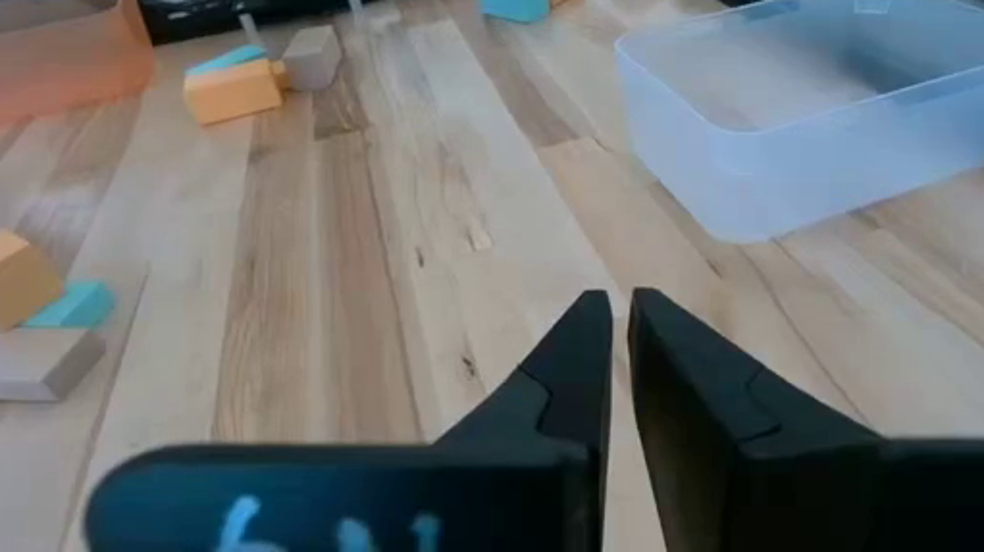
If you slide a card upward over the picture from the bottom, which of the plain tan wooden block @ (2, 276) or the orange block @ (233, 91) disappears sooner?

The plain tan wooden block

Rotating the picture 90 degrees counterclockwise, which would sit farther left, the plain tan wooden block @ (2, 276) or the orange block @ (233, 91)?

The orange block

